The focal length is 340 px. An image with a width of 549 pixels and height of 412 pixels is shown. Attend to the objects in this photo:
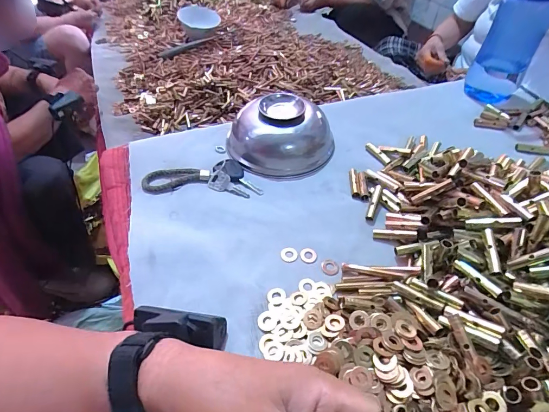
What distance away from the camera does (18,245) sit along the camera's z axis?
0.740 meters

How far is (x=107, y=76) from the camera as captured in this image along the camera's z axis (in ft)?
3.398

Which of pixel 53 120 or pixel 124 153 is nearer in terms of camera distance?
pixel 124 153

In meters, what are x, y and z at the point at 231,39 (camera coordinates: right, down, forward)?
(-0.150, -0.586, 1.215)

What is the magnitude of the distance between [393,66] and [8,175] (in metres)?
1.133

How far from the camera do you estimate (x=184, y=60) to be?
1.041 meters

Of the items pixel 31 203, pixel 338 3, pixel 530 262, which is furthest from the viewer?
pixel 338 3

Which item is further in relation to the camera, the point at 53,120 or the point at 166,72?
the point at 166,72

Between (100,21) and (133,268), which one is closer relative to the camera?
(133,268)

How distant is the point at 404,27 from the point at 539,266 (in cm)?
193.8

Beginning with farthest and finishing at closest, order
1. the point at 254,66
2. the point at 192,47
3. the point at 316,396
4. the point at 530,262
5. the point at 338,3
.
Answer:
the point at 338,3 > the point at 192,47 > the point at 254,66 > the point at 530,262 > the point at 316,396

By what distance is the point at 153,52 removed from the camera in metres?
1.059

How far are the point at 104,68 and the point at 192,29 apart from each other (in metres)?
0.308

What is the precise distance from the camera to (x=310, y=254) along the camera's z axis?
34.6 cm

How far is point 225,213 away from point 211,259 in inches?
2.58

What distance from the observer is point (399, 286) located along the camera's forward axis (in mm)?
308

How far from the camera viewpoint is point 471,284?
0.968 feet

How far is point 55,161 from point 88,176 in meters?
0.403

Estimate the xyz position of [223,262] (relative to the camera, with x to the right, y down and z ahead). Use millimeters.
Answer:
(-49, 54, 326)

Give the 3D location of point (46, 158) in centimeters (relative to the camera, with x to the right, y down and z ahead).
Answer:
(-47.6, -9.9, 72.0)

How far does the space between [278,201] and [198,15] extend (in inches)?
39.60

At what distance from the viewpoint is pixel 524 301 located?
27.7 centimetres

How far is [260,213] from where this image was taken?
382 mm
